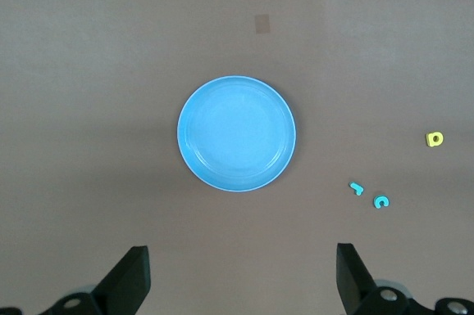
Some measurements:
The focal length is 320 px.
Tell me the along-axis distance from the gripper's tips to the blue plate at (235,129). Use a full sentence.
Moving straight along its axis, the tool tip reaches the level of the blue plate at (235,129) after 0.388 meters.
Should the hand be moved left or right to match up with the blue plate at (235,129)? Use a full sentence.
Relative to the gripper, the blue plate at (235,129) is on the left.
